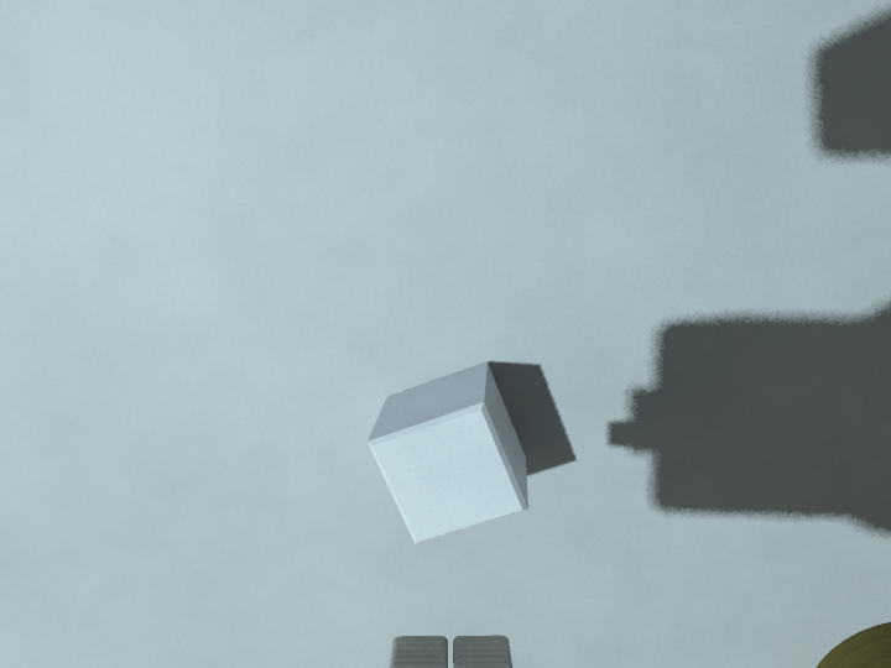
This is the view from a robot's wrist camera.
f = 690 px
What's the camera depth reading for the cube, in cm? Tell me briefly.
Maybe 17.6 cm.

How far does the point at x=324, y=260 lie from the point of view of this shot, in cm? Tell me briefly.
19.7 cm, roughly.

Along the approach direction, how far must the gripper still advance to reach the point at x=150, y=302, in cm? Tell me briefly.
10.1 cm from the fingertips.

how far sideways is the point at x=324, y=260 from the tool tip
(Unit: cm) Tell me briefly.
Roughly 3.5 cm left for the point at x=324, y=260.

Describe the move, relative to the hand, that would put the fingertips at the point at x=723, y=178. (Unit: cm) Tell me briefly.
7.2 cm right, 7.9 cm up and 8.4 cm forward in the gripper frame.

